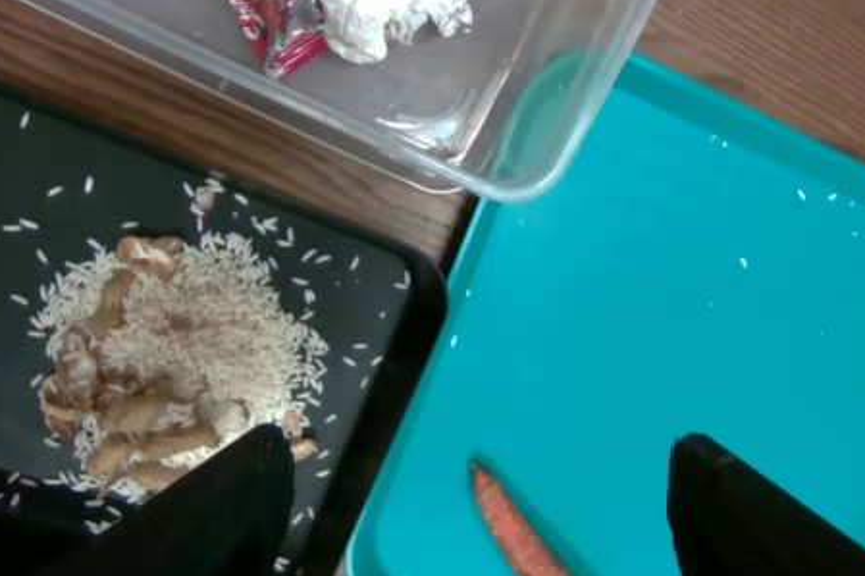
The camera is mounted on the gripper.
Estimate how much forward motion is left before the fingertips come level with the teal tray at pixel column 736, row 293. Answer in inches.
approximately 8.5 inches
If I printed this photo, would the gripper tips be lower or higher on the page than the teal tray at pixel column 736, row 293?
lower
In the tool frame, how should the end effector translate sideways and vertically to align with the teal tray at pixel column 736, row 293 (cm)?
13.5 centimetres right, 10.1 centimetres down
